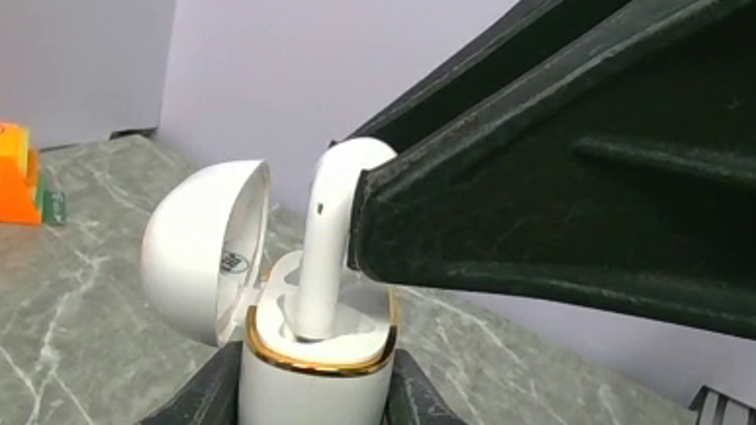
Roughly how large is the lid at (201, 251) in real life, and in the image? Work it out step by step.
True size ≈ 3.0 cm
Endpoints: (187, 335), (216, 165)
Size in the image = √((216 − 187)² + (335 − 165)²) = 172 px
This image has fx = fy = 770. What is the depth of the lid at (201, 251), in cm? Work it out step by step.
Depth = focal length × true size / size in the image = 770 × 3.0 / 172 = 13.4 cm
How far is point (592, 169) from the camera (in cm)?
11.2
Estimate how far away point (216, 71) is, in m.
0.92
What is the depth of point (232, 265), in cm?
13.5
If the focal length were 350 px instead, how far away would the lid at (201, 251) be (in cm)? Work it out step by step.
Depth = focal length × true size / size in the image = 350 × 3.0 / 172 = 6.1 cm
